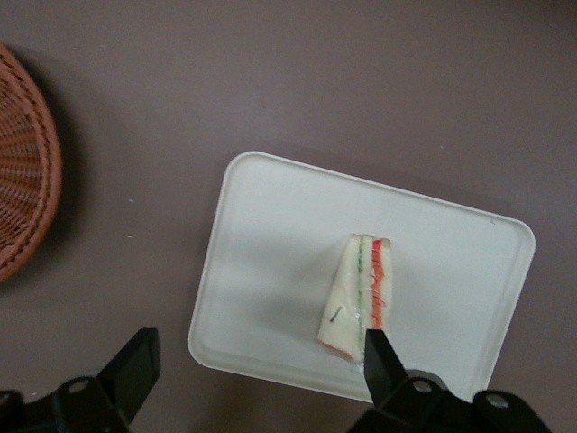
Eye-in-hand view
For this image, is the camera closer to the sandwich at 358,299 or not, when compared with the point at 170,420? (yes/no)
Yes
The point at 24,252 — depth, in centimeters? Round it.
35 centimeters
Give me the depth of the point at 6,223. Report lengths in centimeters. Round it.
39 centimeters
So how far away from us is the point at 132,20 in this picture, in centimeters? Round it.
38 centimeters
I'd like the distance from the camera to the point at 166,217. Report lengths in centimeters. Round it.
41 centimeters
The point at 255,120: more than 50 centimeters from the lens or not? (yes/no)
No
